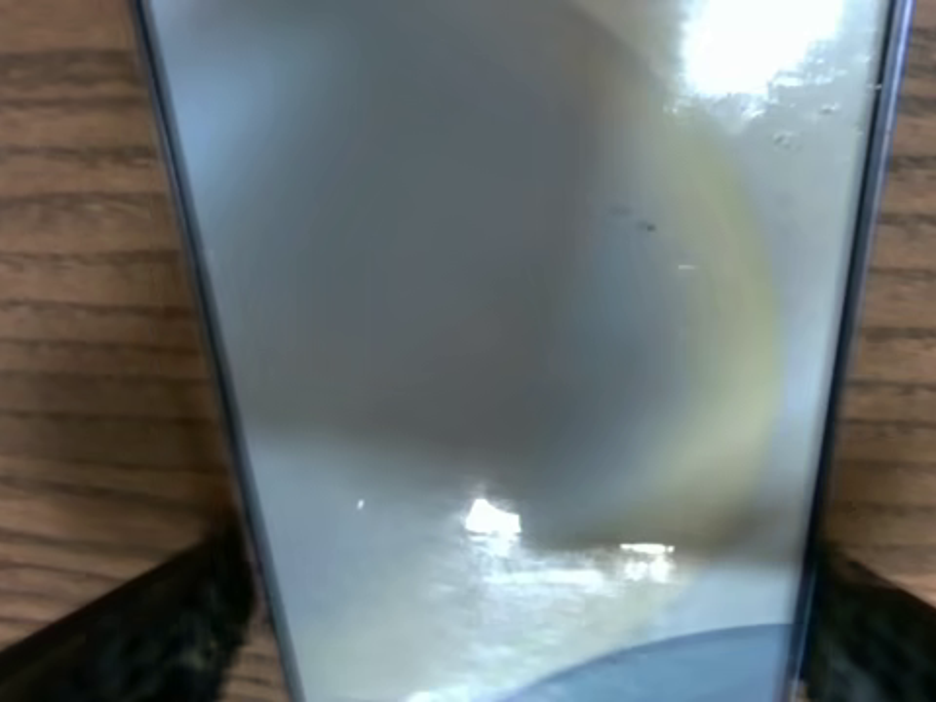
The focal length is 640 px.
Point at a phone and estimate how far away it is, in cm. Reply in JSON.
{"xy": [529, 195], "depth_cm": 7.1}
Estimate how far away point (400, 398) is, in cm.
8.0
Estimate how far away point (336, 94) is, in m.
0.069
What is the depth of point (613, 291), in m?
0.075
